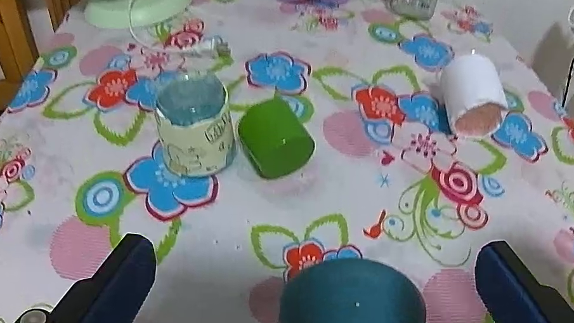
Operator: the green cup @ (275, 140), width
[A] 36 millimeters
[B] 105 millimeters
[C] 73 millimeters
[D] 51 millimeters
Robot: [D]
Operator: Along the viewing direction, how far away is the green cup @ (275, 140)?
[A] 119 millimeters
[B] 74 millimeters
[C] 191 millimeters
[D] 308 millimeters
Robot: [D]
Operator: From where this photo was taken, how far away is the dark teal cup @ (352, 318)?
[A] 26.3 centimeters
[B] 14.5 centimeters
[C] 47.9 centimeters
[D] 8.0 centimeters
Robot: [B]
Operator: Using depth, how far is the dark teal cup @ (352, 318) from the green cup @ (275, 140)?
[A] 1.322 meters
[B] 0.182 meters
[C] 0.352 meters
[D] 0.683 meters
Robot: [B]
